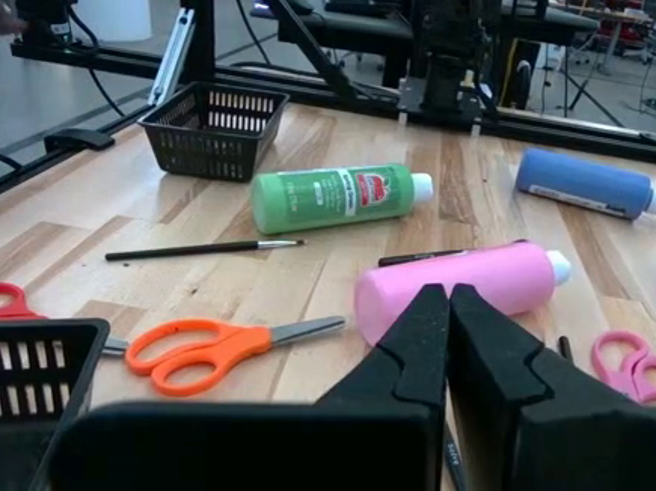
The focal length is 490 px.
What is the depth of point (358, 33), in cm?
109.4
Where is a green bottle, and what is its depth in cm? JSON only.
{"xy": [302, 199], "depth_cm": 39.0}
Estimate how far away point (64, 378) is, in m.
0.23
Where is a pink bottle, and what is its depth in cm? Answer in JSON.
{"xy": [513, 271], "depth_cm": 33.3}
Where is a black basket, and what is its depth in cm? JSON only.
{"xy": [3, 371], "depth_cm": 22.0}
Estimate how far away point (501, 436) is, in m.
0.07
